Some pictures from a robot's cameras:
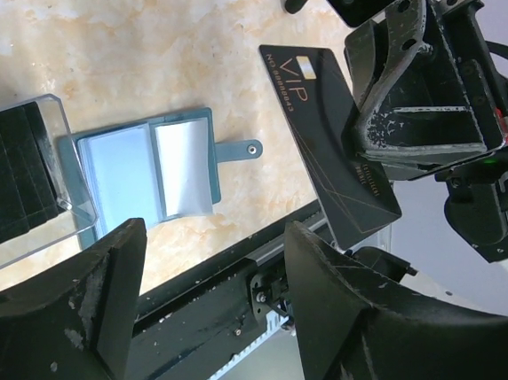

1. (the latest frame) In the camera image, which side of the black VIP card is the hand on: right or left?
left
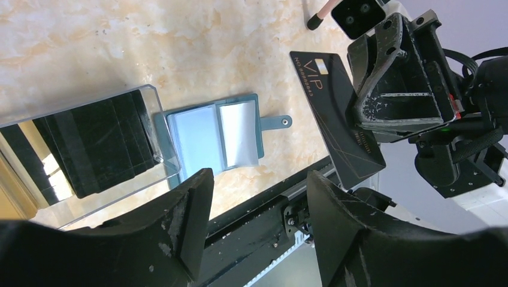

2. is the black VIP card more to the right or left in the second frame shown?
right
